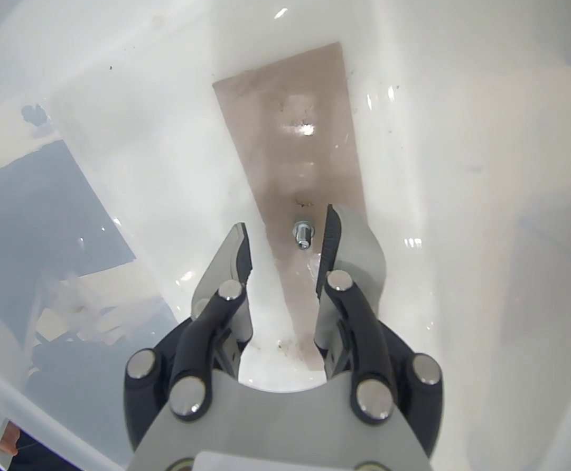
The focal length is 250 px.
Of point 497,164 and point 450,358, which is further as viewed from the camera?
point 450,358

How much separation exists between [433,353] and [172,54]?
255 mm

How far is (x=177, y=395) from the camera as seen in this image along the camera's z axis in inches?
2.25

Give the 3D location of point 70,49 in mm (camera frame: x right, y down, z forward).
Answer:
(-107, -93, 109)

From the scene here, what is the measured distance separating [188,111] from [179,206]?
0.054 m

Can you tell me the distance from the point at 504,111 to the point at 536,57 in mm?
25

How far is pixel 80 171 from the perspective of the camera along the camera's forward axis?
138mm

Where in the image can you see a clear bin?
(144,143)

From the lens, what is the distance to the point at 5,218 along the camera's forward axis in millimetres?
110

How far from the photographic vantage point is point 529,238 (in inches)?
5.54

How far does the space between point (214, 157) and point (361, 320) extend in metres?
0.105

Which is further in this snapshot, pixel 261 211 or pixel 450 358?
pixel 450 358

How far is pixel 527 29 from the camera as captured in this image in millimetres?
95

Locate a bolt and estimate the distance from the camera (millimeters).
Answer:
[302,236], 143 millimeters

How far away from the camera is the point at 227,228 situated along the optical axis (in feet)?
0.500

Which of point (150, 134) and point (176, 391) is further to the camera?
point (150, 134)

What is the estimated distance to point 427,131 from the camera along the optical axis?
11.9cm

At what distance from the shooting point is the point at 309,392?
0.062 m

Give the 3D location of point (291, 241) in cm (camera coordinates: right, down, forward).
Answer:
(0.5, 0.4, 15.3)
